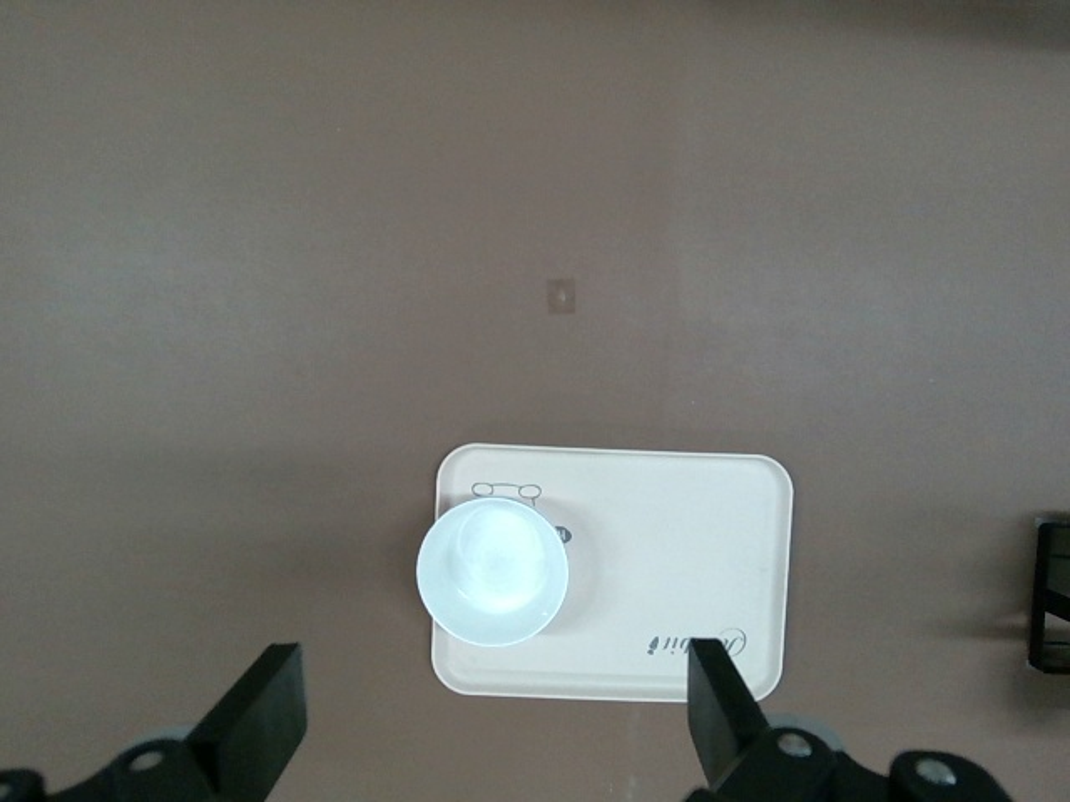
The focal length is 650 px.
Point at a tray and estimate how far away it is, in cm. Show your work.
Position in the image: (669, 552)
Opposite edges: (606, 698), (616, 451)
Span in pixels = √((616 - 606)² + (698 - 451)²) = 247 px
Physical span ≈ 22.0 cm
Depth = focal length · physical span / span in pixels = 650 · 22.0 / 247 = 57.9 cm
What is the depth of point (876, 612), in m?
0.571
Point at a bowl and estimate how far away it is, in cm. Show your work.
Position in the image: (492, 575)
Opposite edges: (417, 572), (567, 572)
Span in pixels = 567 - 417 = 150 px
Physical span ≈ 12.2 cm
Depth = focal length · physical span / span in pixels = 650 · 12.2 / 150 = 52.9 cm
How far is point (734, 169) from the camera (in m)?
0.551
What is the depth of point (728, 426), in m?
0.562
